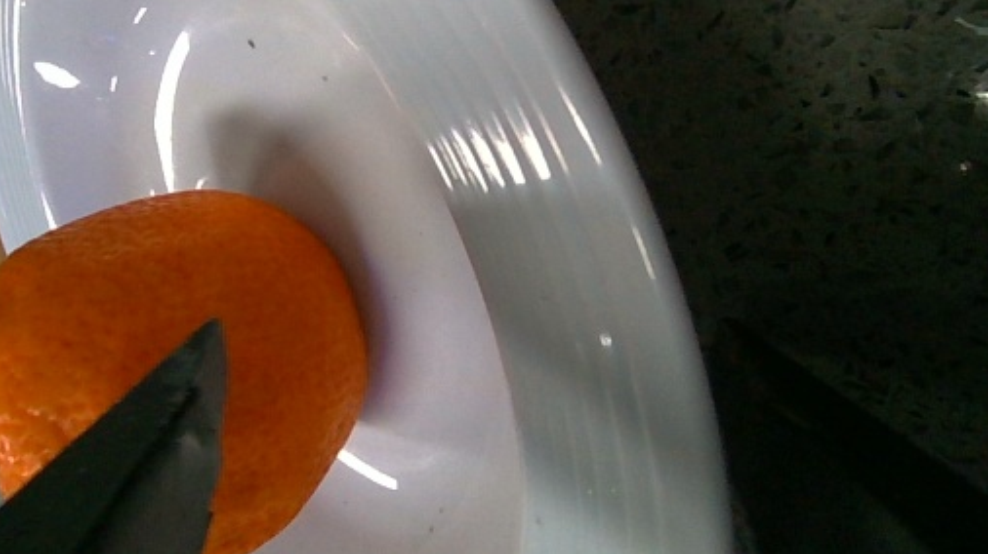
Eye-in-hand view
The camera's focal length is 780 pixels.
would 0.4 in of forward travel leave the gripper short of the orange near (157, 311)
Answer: Yep
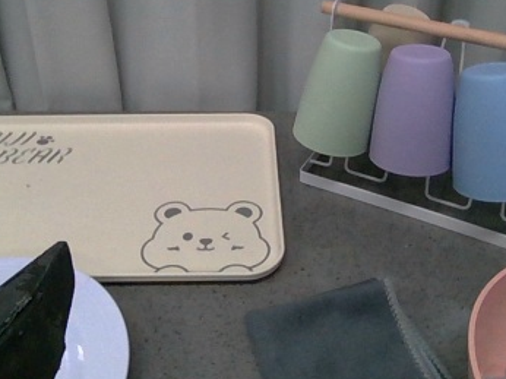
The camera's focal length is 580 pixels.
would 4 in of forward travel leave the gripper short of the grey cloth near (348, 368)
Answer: Yep
